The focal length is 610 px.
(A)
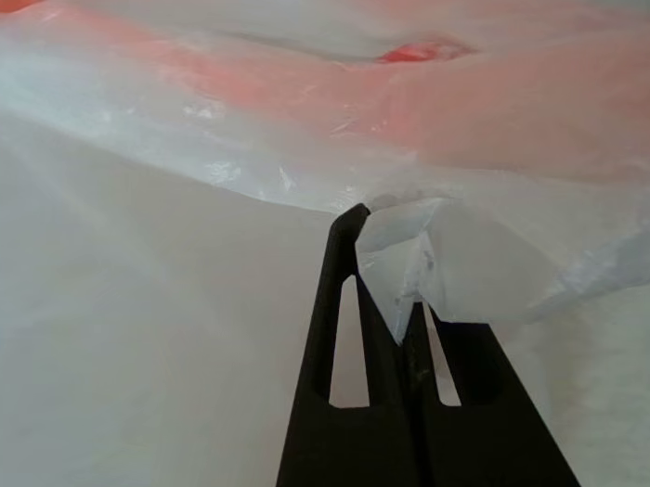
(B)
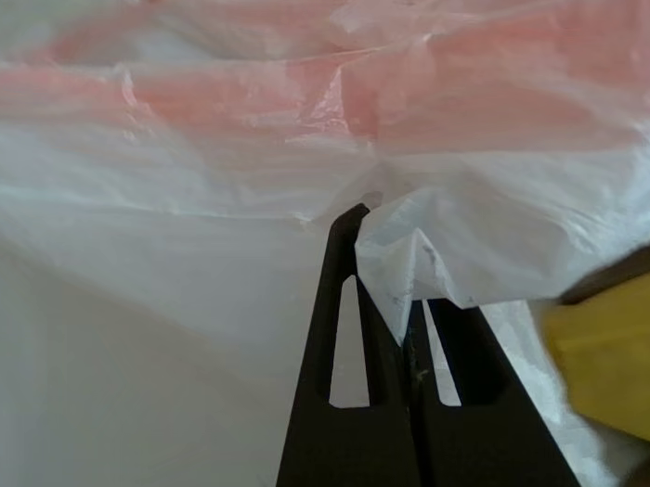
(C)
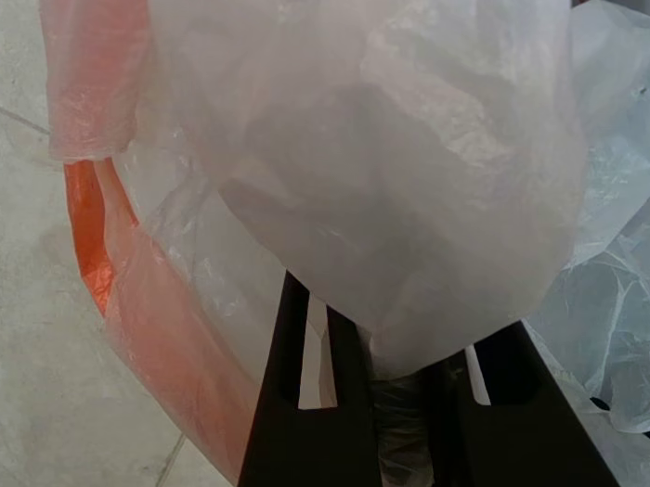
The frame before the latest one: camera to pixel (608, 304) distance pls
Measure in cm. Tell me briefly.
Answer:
Estimated at 79 centimetres.
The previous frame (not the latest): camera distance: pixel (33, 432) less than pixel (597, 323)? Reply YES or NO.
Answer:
YES
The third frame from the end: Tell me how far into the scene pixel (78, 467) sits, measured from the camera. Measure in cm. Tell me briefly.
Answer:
Somewhere near 51 centimetres.
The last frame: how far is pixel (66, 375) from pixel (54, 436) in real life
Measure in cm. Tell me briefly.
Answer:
approx 5 centimetres
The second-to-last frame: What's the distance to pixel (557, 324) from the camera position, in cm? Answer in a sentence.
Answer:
Pixel (557, 324) sits about 87 centimetres away.
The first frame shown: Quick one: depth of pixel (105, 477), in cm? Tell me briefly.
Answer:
52 centimetres.
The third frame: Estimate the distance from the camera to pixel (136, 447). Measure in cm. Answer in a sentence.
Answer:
The depth is 40 centimetres.
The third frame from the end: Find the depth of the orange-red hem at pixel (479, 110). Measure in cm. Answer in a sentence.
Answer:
It's 26 centimetres away.
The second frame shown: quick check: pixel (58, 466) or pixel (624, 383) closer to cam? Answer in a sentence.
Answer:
Pixel (58, 466) sits closer.
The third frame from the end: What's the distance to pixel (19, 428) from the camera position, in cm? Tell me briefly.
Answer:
Maybe 49 centimetres.
